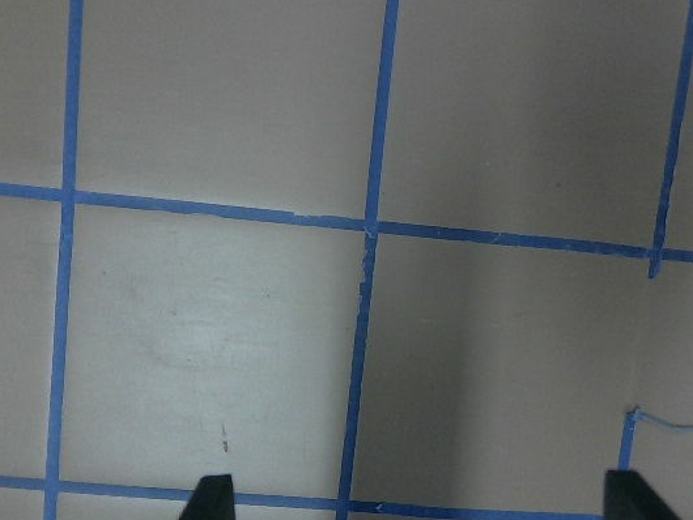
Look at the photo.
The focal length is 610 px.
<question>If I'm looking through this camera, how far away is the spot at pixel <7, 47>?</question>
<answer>47.1 cm</answer>
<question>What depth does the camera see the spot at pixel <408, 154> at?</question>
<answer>48.8 cm</answer>
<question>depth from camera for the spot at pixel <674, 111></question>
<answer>49.1 cm</answer>
